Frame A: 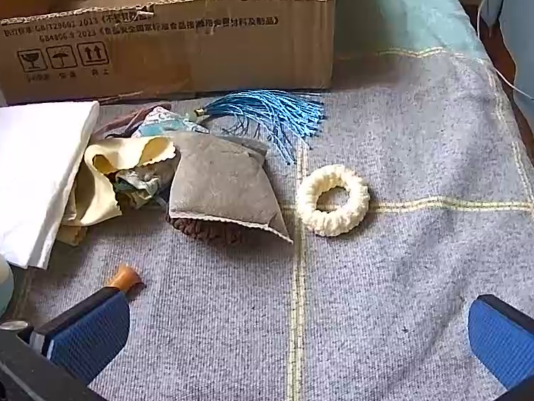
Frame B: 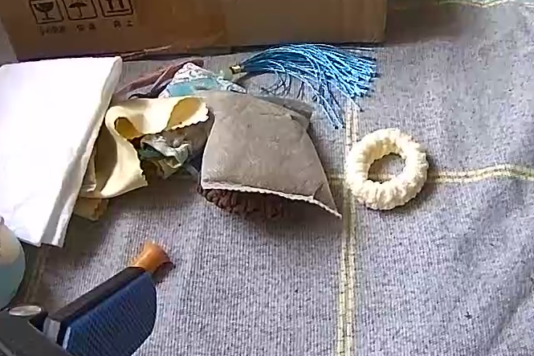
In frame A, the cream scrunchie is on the right.
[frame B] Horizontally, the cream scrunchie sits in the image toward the right.
